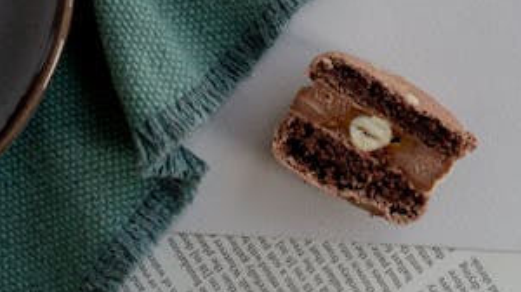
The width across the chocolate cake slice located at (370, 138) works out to six centimetres.
